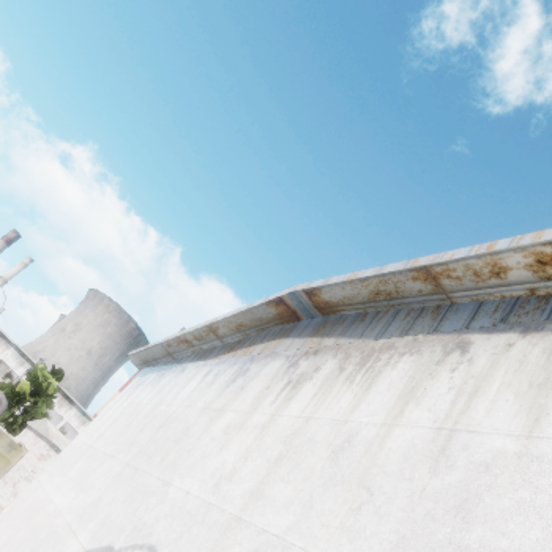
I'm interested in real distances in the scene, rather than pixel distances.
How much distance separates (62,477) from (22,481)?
1222cm

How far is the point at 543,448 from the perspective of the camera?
11.4ft

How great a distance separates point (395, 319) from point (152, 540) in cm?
414

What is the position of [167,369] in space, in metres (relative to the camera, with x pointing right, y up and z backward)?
(-2.80, -2.47, -12.94)

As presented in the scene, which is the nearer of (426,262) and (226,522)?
(226,522)

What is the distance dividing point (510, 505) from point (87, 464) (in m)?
9.84

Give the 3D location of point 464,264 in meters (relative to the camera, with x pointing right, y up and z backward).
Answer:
(1.98, 0.10, -5.35)

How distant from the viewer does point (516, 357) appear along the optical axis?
4420 millimetres

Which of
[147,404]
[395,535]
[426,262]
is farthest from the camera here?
[147,404]

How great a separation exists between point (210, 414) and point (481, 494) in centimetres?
550

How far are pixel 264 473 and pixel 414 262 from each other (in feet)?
9.90

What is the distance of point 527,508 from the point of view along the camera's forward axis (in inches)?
125

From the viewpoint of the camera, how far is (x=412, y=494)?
3.92 metres

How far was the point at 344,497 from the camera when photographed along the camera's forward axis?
4416 mm

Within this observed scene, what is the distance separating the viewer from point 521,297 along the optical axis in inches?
201

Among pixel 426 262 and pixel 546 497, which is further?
pixel 426 262

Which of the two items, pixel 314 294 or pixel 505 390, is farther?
pixel 314 294

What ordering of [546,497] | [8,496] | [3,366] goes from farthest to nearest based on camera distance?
[3,366]
[8,496]
[546,497]

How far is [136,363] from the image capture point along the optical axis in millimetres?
15324

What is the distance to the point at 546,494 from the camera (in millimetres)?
3176

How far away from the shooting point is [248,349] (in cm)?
977

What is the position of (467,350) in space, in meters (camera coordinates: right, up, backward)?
(1.89, -0.76, -4.97)

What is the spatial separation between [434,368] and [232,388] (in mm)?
4312
